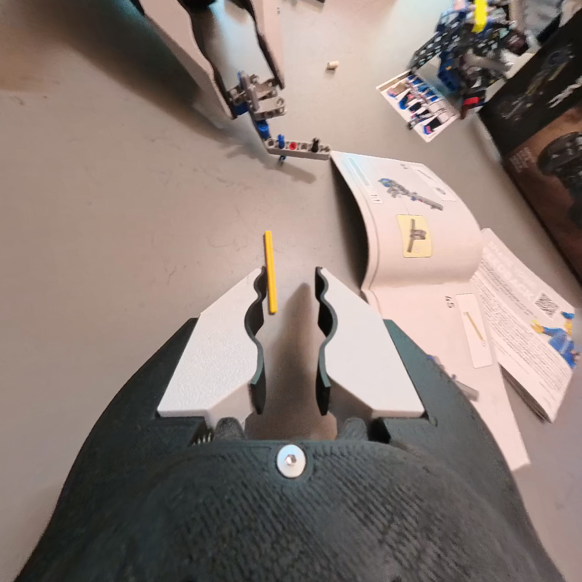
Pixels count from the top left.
1. How far does the point at <76, 516> lie from the point of view of this shot? Use inches. Format: JSON
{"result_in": 1.8}
2. Give me the depth of the point at <376, 52>. Use inches. Format: JSON
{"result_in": 10.8}
3. What distance is the point at <154, 76> from the camera at? Use inches. Format: JSON
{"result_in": 7.0}
